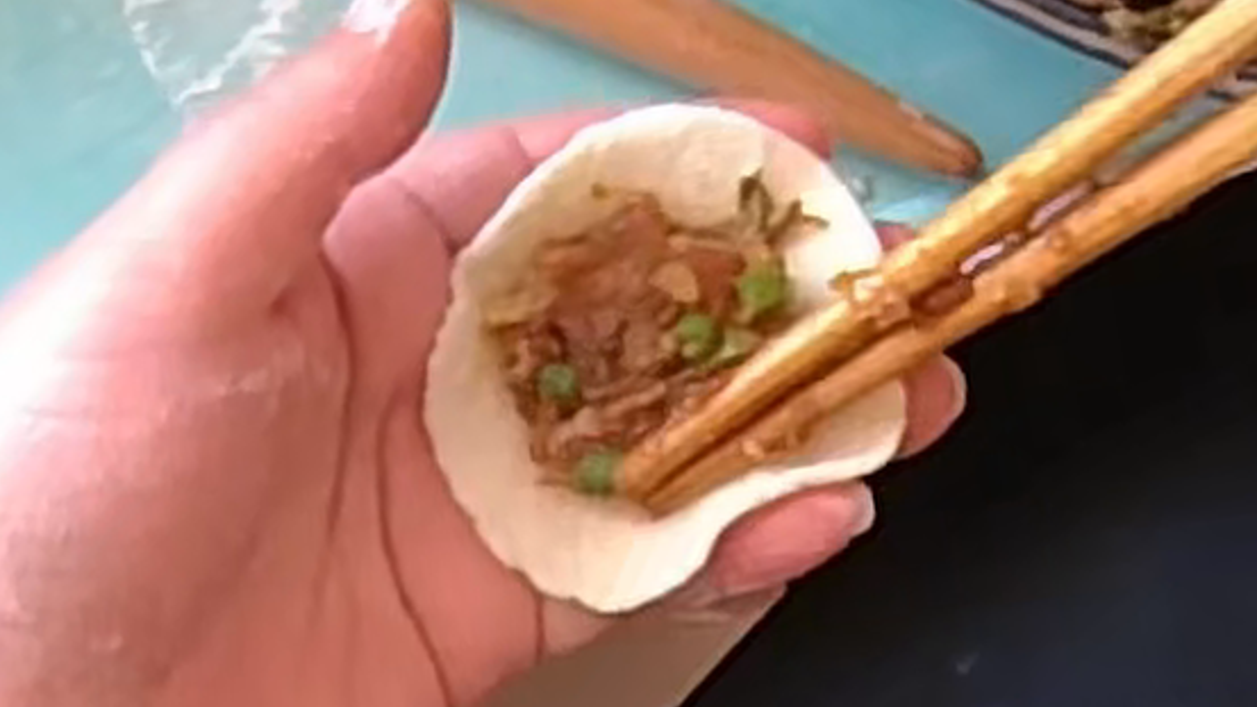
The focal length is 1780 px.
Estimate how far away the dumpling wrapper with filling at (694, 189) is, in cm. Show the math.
Opposite edges: (443, 475), (870, 219)
Physical size ~ 6.4 cm
Apparent size = sqrt((870 - 443)**2 + (475 - 219)**2) = 498 px
Distance from the camera = focal length * physical size / apparent size = 1780 * 6.4 / 498 = 22.9 cm
